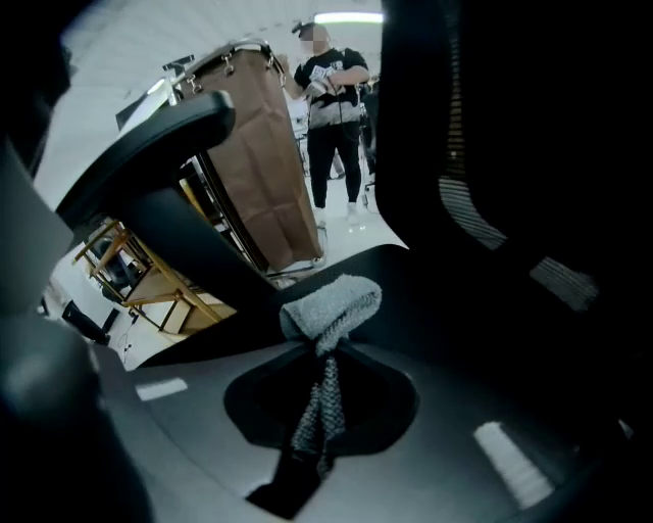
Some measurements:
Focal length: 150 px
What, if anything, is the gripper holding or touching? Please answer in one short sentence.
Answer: The gripper is holding a grey cloth.
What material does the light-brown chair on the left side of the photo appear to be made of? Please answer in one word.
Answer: Wood
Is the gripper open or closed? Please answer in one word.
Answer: Closed
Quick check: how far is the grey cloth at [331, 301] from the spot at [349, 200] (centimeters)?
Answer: 140.2
